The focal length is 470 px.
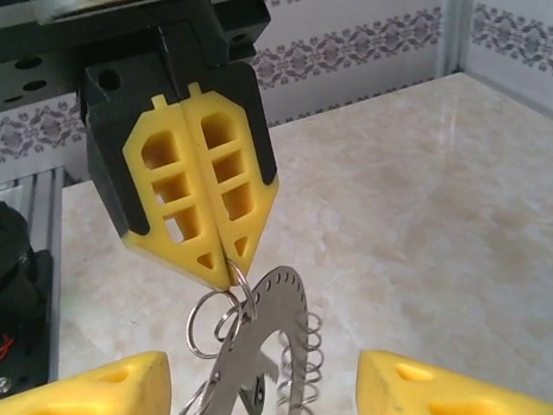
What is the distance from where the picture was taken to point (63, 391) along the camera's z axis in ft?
0.240

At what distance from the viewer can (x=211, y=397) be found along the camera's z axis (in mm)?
146

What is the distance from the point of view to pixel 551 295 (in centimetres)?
44.9

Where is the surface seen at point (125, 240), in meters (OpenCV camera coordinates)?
(-0.046, 0.010, 0.142)

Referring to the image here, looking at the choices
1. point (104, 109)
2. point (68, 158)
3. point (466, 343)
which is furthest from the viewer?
point (68, 158)

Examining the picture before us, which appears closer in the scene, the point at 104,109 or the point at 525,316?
the point at 104,109

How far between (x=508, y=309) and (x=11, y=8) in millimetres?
456

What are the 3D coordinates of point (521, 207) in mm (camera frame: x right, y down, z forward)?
(283, 0, 548)

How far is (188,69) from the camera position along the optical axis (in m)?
0.132

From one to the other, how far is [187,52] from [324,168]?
536 mm

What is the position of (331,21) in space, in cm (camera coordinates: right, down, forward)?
(9.1, -31.1, 78.0)

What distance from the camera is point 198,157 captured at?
0.137m

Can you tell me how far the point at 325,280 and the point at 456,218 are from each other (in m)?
0.177

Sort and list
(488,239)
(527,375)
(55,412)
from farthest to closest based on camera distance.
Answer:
1. (488,239)
2. (527,375)
3. (55,412)

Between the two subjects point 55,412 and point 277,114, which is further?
point 277,114

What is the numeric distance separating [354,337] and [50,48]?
1.259ft

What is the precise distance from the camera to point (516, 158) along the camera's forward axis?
62.2cm

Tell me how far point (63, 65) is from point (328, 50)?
0.736m

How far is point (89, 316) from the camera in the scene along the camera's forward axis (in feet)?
1.616

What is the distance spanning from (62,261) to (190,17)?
0.513 meters

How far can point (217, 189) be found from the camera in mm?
143

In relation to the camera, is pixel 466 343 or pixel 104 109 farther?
pixel 466 343

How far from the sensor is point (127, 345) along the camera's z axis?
459mm
